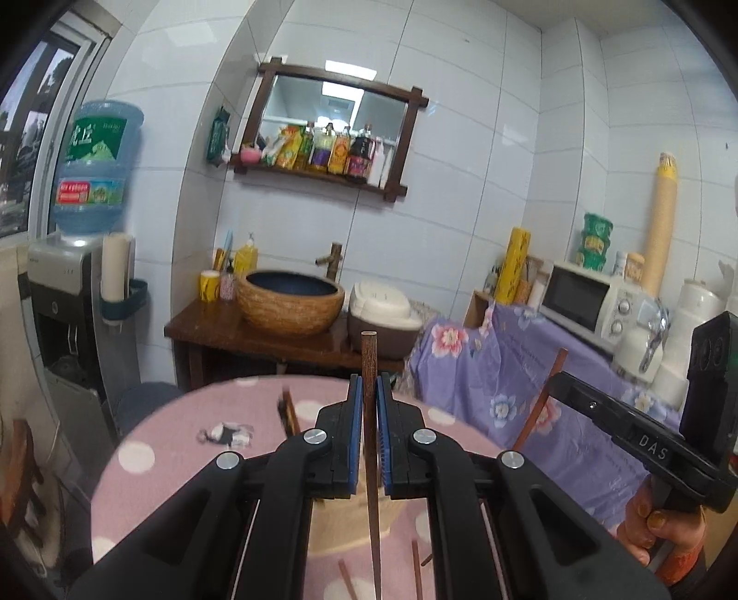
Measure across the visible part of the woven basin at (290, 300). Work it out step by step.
True span ≈ 35.7 cm
Edges: (235, 301), (342, 305)
Span in pixels = √((342 − 235)² + (305 − 301)²) = 107 px
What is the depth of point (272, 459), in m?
0.07
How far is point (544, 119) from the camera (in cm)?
109.8
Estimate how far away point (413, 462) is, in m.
0.07
